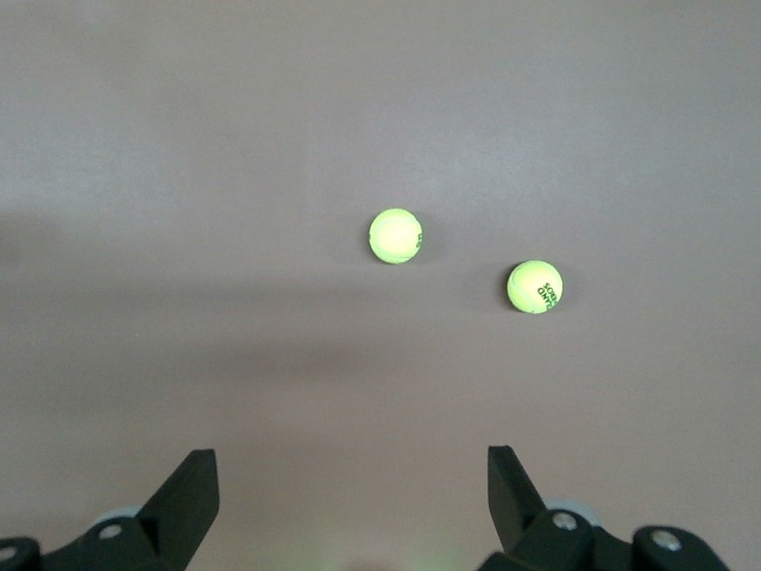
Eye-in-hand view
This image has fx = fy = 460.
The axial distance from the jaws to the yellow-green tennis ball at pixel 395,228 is 41 centimeters.
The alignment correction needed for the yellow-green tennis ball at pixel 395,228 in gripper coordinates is 3 centimeters right and 8 centimeters up.
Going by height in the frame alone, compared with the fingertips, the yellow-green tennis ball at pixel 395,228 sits higher.
